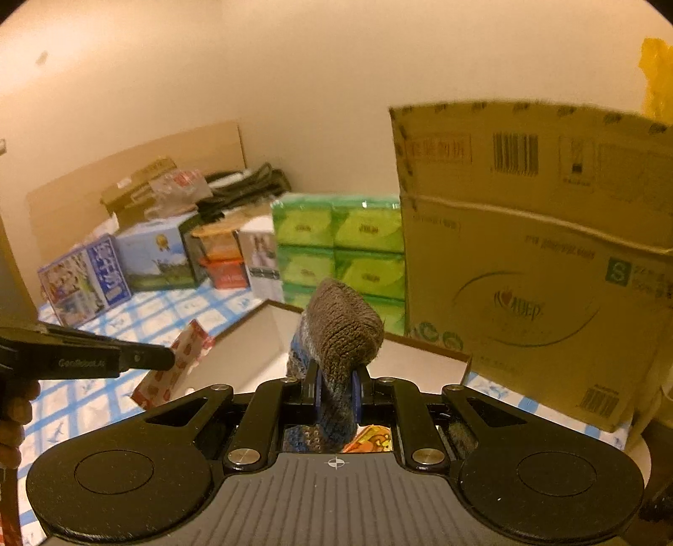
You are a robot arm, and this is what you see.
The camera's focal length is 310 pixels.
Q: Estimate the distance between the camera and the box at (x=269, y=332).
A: Roughly 543 mm from the viewpoint.
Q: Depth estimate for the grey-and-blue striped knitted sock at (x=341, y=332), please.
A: 117 mm, roughly.
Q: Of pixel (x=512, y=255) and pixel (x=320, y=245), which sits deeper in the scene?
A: Pixel (x=320, y=245) is the more distant one.
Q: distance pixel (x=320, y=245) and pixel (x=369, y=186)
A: Close to 716 mm.
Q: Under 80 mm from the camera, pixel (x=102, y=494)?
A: Yes
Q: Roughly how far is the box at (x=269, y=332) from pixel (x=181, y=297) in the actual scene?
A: It comes to 443 mm.
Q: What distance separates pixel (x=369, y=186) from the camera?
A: 1189 mm from the camera.
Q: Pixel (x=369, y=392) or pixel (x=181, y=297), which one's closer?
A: Pixel (x=369, y=392) is closer to the camera.
